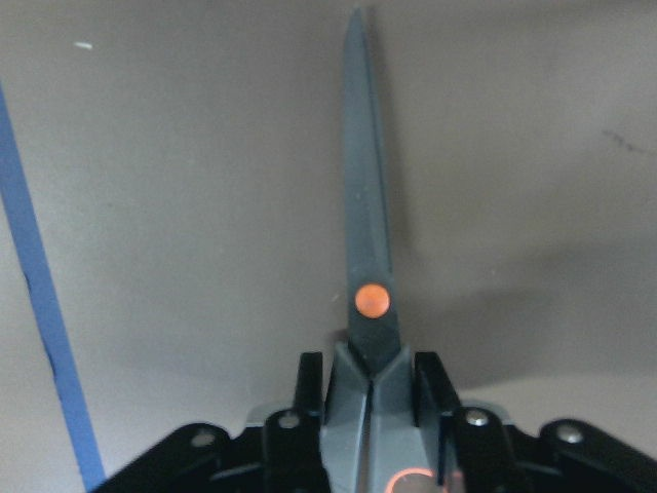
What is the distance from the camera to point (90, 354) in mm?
164

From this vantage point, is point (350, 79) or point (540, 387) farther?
point (540, 387)

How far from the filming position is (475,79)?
0.135 metres

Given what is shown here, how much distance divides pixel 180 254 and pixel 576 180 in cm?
12.3

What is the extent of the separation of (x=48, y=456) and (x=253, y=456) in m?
0.113

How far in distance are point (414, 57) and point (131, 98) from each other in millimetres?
84

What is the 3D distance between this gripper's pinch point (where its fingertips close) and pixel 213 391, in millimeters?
54

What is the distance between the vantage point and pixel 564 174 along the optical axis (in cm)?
13.9

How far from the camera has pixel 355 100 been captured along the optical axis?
13.5 cm

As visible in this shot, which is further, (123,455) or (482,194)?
(123,455)

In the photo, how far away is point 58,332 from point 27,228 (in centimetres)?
3.7

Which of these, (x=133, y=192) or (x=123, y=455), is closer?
(x=133, y=192)

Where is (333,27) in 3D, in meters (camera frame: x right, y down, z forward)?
(0.000, -0.062, 0.134)

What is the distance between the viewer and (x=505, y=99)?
13.6 centimetres

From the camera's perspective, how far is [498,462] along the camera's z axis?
0.092m

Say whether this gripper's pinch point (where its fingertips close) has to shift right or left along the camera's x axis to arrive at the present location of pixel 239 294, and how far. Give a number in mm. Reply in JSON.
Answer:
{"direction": "left", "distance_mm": 42}

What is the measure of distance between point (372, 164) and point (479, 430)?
0.245 feet

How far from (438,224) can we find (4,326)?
15.1 cm

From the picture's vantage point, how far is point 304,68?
0.137 meters

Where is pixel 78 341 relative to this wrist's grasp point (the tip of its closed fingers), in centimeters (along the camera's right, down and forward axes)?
(-9.9, -2.5, 0.2)

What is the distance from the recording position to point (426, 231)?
14.5 cm

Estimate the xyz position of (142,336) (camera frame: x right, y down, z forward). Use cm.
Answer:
(-6.5, 3.1, 16.1)

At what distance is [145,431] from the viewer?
0.555 feet

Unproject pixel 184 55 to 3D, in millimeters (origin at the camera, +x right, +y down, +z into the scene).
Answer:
(-44, -55, 139)

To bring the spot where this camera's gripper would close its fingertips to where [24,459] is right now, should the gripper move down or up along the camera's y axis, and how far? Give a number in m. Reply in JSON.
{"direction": "down", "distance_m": 0.022}
